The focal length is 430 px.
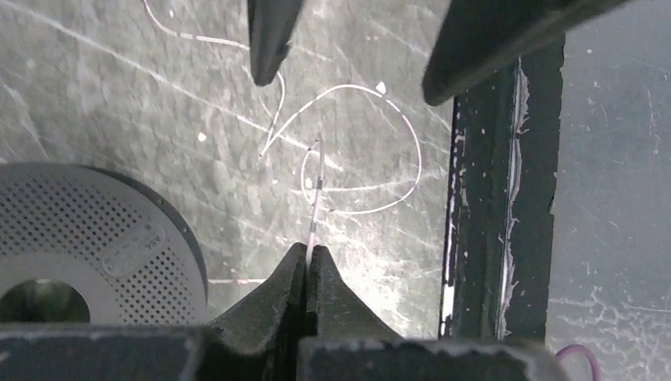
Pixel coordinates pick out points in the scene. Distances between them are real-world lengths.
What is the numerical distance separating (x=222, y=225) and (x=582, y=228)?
36.2cm

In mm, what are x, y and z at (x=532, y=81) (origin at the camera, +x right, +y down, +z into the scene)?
(192, -106, 423)

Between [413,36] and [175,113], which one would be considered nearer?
[175,113]

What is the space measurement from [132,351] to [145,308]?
0.904 ft

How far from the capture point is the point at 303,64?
1.205ft

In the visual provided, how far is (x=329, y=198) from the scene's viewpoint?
0.377 metres

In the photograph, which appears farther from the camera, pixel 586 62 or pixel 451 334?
pixel 586 62

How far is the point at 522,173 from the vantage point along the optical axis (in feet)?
1.390

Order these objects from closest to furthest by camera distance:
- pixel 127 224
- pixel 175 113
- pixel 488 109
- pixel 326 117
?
pixel 127 224
pixel 175 113
pixel 326 117
pixel 488 109

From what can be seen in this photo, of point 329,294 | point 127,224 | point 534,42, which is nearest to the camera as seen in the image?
point 329,294

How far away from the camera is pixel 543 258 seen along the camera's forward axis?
1.422 ft

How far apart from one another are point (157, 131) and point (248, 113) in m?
0.073

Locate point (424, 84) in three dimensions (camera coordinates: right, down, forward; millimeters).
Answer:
(37, -44, 180)

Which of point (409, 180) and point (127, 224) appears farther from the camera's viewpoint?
point (409, 180)

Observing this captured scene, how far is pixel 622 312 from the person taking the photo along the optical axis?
0.466 metres

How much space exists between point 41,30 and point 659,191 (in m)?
0.606

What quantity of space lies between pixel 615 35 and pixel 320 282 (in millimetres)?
488

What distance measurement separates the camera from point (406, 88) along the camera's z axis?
1.290 feet

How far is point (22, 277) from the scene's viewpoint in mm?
259

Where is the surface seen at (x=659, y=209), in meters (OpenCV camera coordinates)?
(0.357, 0.021, 0.474)

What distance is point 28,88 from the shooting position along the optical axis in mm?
314

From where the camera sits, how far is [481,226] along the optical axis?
16.41 inches

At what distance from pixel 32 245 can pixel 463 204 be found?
34.4 cm
